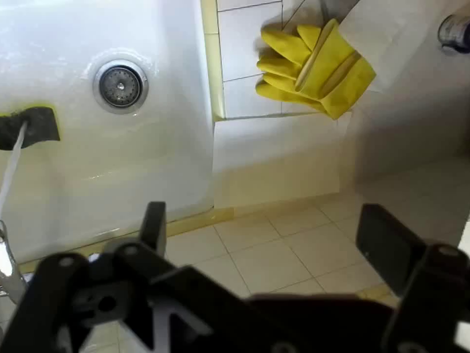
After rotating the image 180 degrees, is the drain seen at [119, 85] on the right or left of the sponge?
Left.
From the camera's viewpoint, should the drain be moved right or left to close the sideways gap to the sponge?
Left.
